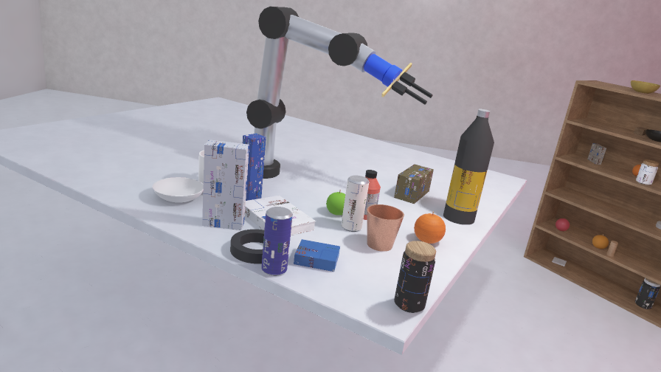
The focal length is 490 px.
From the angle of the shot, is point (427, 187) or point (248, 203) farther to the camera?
point (427, 187)

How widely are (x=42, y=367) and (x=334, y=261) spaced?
1129mm

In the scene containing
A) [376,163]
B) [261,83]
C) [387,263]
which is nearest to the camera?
[387,263]

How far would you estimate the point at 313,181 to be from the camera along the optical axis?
152.6cm

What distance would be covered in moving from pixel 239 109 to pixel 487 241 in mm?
1569

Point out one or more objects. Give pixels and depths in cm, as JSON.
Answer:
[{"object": "cup", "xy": [381, 227], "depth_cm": 111.9}, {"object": "can", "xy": [277, 240], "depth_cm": 96.4}, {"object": "box", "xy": [254, 164], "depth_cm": 127.7}]

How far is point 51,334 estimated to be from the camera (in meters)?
1.687

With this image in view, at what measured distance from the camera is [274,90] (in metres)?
1.419

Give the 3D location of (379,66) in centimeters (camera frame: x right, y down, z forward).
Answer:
(13.0, -31.7, 130.1)

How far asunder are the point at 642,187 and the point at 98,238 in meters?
2.487

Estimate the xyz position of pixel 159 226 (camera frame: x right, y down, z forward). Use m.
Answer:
(-0.394, 0.093, 1.135)

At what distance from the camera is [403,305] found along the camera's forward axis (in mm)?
928

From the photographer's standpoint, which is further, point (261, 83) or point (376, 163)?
point (376, 163)

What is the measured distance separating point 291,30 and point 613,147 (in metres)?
1.872

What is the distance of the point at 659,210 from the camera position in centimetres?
230.5

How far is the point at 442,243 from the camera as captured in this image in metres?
1.230

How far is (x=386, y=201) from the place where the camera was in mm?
1445

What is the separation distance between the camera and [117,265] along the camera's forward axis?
6.987 feet
